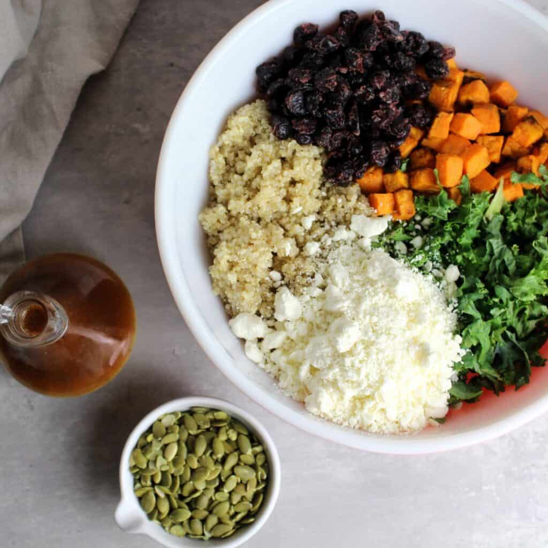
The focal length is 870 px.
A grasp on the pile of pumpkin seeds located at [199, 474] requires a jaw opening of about 3.2 inches.
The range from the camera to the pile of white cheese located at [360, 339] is 18.6 inches.
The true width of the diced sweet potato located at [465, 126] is 0.7 inches.
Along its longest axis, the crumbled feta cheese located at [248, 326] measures 0.9 inches.
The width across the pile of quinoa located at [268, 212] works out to 3.7 inches.
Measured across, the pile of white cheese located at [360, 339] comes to 4.5 inches.
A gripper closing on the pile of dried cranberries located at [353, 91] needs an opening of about 4.2 inches.
